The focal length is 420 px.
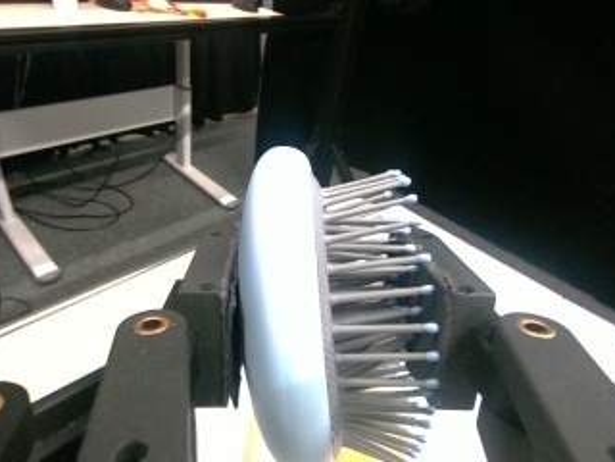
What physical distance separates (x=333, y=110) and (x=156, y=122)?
0.764 m

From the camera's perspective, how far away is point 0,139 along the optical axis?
1.280m

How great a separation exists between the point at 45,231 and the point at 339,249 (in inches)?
63.43

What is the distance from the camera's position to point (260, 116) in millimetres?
1680

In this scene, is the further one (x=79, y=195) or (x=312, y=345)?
(x=79, y=195)

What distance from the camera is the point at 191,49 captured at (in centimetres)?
197.0

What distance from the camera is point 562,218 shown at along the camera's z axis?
1025 mm

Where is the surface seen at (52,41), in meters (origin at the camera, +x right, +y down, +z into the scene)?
(-0.503, -0.374, 0.787)

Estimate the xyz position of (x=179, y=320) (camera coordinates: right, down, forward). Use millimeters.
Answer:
(-22, 16, 71)

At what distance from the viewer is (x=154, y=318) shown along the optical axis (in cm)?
7.1

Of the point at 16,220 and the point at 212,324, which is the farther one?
the point at 16,220

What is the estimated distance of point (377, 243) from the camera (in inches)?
3.86

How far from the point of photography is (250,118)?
241.3cm

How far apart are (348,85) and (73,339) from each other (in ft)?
3.848

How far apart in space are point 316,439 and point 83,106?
5.337 ft

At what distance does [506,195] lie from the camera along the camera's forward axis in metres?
1.107

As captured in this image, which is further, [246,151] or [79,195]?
[246,151]

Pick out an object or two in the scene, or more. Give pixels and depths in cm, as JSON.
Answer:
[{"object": "hairbrush", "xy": [287, 318], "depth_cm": 7.3}]
